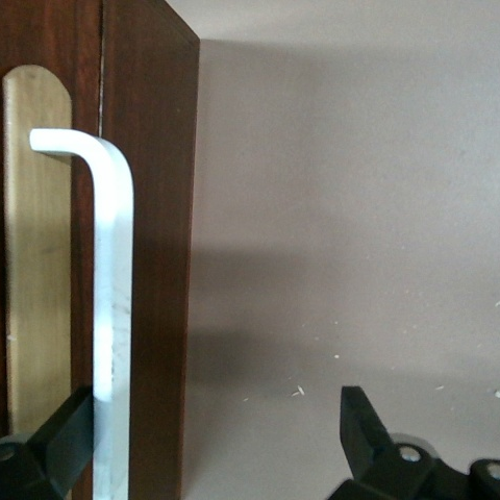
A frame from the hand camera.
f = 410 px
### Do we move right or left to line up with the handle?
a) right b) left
b

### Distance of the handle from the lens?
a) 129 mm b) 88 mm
a

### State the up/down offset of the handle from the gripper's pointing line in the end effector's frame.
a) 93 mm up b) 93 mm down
a

